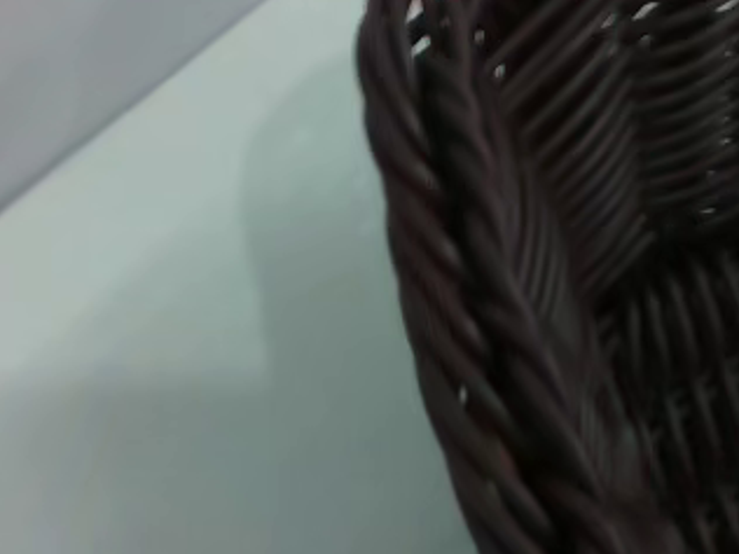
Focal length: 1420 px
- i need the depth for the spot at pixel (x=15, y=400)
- 34.6 cm
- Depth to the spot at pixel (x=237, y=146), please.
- 36.9 cm
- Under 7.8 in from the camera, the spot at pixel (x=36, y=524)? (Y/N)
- N
